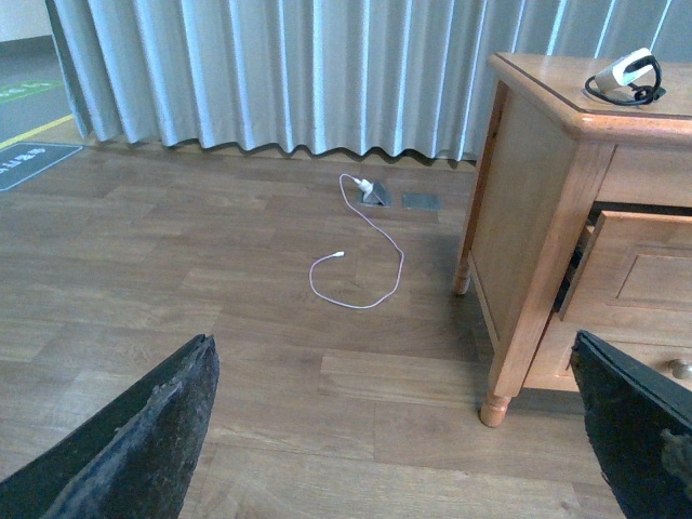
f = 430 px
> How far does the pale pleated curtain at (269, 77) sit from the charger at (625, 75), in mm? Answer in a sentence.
The estimated distance from the pale pleated curtain at (269, 77) to the charger at (625, 75) is 1397 mm.
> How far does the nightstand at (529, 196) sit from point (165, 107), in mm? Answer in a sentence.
The estimated distance from the nightstand at (529, 196) to point (165, 107) is 1549 mm.
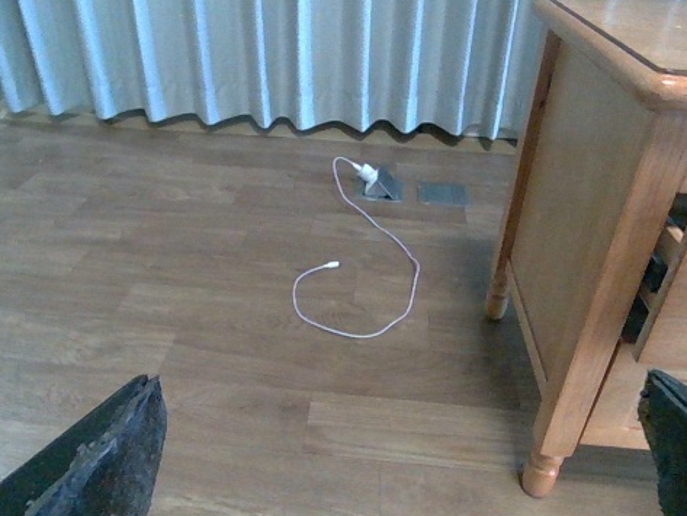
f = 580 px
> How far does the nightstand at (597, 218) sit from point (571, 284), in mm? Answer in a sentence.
The estimated distance from the nightstand at (597, 218) to point (571, 284) is 92 mm.
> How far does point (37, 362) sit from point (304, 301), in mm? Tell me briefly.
The estimated distance from point (37, 362) to point (304, 301) is 447 mm.
